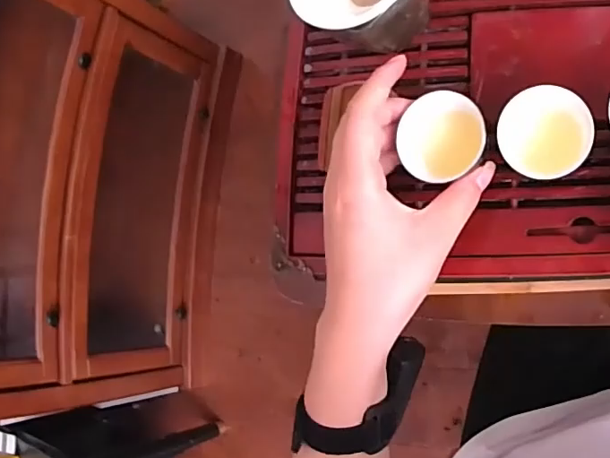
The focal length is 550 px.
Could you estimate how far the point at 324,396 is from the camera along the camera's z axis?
0.314 meters

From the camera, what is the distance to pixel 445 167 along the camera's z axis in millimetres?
300

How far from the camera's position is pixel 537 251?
1.017 ft

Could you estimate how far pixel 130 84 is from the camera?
1699 mm

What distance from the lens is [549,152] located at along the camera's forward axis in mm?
294

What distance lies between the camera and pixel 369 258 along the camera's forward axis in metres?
0.283

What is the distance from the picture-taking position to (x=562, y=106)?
0.942 ft

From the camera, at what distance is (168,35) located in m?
1.124

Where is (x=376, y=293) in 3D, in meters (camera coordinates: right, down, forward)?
(0.037, 0.033, 0.288)

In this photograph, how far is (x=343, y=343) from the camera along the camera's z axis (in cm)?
30.0

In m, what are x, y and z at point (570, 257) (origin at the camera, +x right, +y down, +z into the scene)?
(0.155, 0.018, 0.298)
